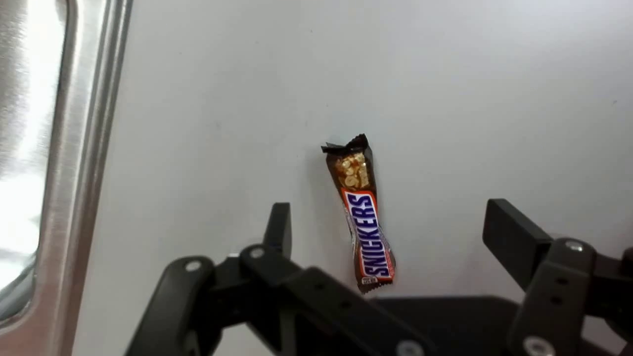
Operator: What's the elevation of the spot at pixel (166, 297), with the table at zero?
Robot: 17.8 cm.
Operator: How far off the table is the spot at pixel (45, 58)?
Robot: 0.0 cm.
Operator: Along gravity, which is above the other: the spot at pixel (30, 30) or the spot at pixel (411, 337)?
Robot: The spot at pixel (411, 337).
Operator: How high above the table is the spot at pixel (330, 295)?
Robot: 18.8 cm.
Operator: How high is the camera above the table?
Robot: 26.0 cm.
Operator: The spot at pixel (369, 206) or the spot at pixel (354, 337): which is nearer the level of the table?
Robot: The spot at pixel (369, 206).
